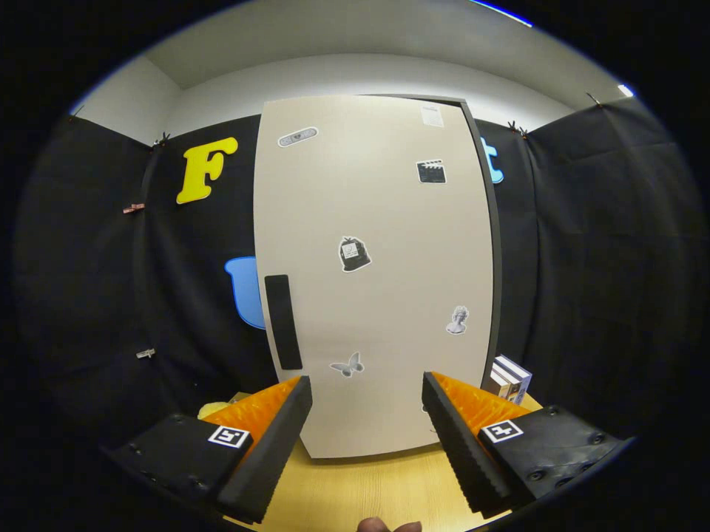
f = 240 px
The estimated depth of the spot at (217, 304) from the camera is 78 cm.
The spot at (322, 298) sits 34 cm from the camera.
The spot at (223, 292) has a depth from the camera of 78 cm.
